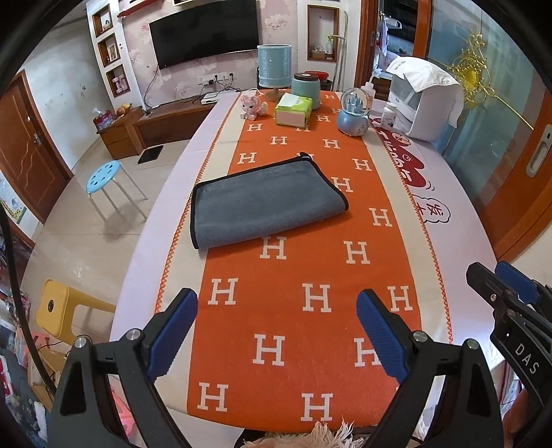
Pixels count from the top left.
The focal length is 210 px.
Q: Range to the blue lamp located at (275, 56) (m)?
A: 0.588 m
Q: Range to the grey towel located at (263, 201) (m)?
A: 0.420 m
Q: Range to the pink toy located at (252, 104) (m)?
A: 0.617 m
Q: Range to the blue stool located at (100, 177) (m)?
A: 1.033 m
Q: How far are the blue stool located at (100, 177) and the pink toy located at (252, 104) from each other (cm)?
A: 117.2 cm
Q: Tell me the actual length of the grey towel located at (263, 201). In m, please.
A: 0.296 m
